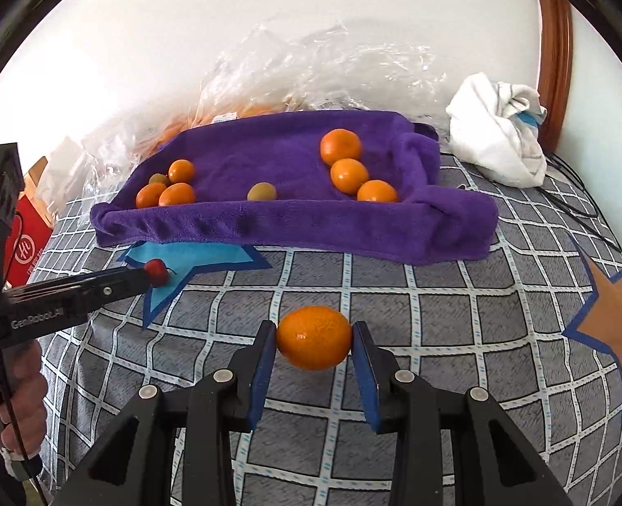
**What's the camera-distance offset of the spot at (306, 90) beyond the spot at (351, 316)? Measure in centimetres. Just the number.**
19.6

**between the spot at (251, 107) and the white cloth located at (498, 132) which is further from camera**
spot at (251, 107)

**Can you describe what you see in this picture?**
My gripper is around an orange fruit above a grey checked cover, with more fruit on a purple cloth behind it, a white cloth and clear plastic bags nearby, and another gripper at the left.

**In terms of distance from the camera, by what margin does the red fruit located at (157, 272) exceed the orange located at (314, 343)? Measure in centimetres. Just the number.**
7.2

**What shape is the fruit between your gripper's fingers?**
It is round, like a ball.

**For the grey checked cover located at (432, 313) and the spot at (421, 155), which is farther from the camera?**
spot at (421, 155)

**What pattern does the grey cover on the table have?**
A grid of light lines

